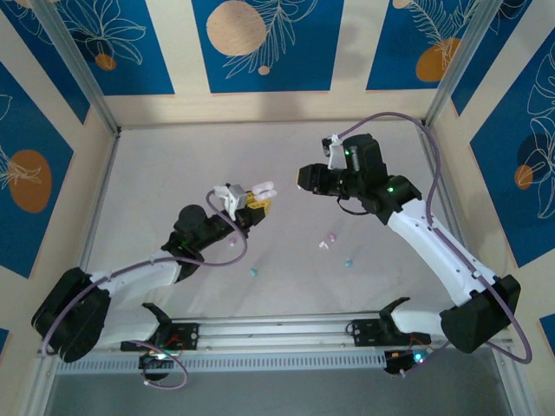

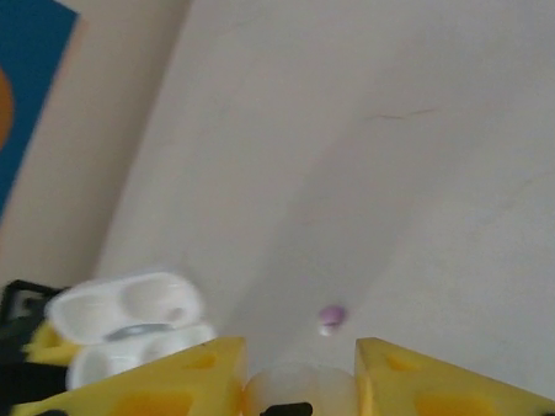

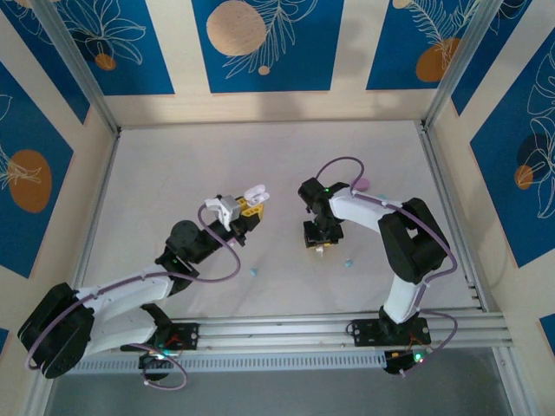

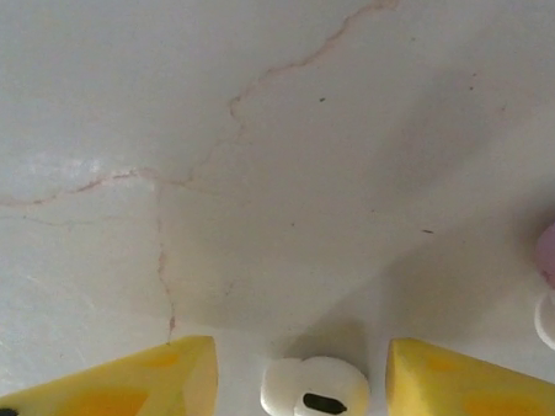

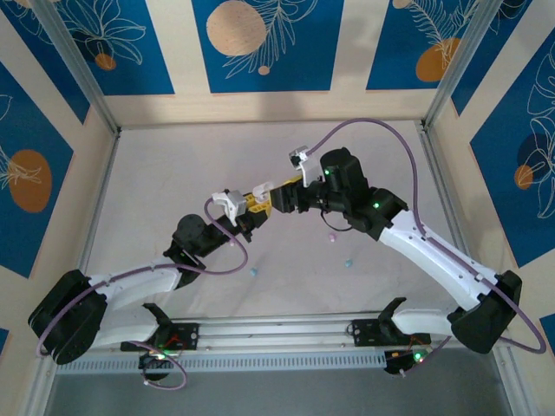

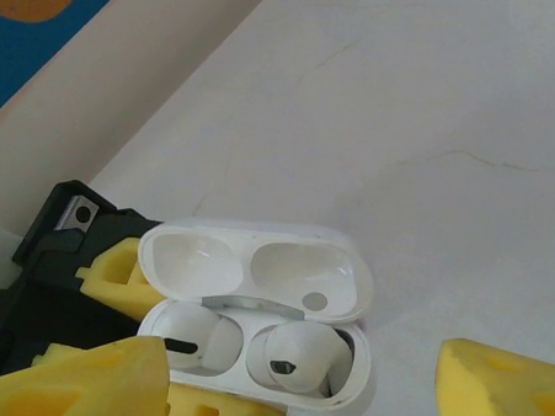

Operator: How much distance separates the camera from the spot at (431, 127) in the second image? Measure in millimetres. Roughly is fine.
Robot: 407
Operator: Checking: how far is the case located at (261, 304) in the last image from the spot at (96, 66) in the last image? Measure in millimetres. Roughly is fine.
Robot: 639
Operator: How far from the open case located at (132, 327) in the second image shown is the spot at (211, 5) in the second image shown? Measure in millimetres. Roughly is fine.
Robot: 644
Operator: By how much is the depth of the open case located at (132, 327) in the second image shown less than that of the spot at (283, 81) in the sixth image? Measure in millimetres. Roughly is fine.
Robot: 425
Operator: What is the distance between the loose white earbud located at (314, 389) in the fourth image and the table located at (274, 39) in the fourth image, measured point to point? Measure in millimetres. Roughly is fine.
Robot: 70
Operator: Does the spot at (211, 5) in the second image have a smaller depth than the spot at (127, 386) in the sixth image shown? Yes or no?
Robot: no
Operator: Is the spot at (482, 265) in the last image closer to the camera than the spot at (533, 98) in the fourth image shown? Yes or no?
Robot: no
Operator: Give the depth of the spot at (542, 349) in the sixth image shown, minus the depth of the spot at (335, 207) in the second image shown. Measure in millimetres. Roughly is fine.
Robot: -125
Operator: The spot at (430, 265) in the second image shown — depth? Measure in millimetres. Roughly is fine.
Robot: 377
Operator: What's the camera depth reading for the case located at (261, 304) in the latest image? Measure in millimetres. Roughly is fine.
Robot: 114
